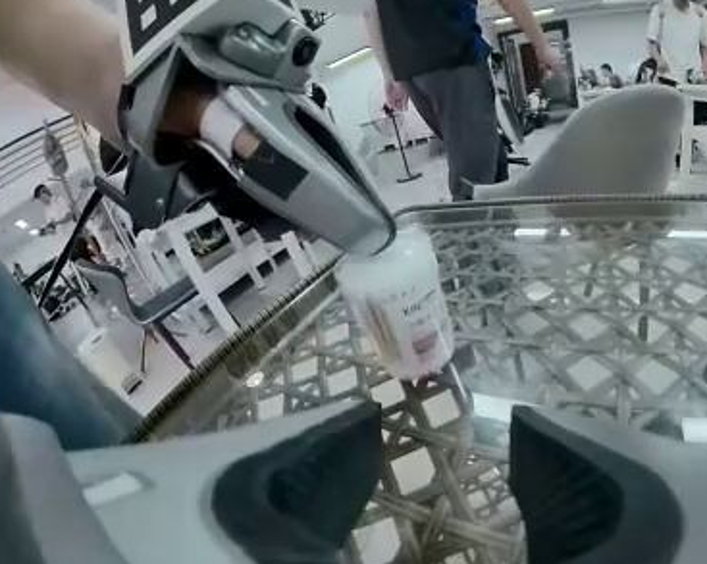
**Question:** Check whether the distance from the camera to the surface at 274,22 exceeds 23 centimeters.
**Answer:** No.

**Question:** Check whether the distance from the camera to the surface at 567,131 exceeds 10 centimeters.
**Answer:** Yes.

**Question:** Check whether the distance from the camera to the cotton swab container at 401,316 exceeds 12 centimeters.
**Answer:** Yes.

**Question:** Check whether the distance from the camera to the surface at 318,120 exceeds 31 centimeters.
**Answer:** No.

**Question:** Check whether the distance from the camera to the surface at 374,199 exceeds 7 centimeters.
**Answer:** Yes.

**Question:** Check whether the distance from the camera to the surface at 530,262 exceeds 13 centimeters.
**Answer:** Yes.

